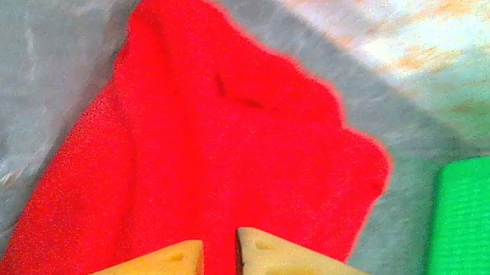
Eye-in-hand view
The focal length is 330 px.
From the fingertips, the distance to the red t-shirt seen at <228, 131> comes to 0.112 m.
